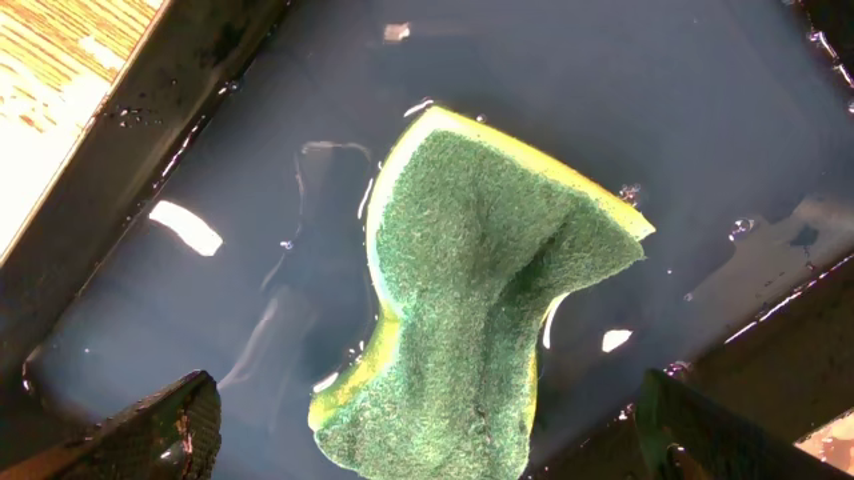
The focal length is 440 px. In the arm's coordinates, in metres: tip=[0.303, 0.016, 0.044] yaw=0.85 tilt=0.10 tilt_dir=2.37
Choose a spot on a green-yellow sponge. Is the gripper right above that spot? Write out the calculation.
Green-yellow sponge: pixel (482, 294)
Where the gripper would land: (423, 336)
Error right in the image ~ 0.015 m
Error up in the image ~ 0.012 m
Image right, in the arm's axes = (cos(yaw), sin(yaw)) = (cos(0.85), sin(0.85)) = (0.660, 0.751)
Image up, in the arm's axes = (-sin(yaw), cos(yaw)) = (-0.751, 0.660)
Move = error right * image right + error up * image up = 0.015 * (0.660, 0.751) + 0.012 * (-0.751, 0.660) = (0.001, 0.019) m
New position = tip + move = (0.303, 0.016) + (0.001, 0.019) = (0.304, 0.035) m
Distance to move = sqrt(0.001**2 + 0.019**2) = 0.019 m
Lined up (within 0.02 m)? 0.019 < 0.02, so yes
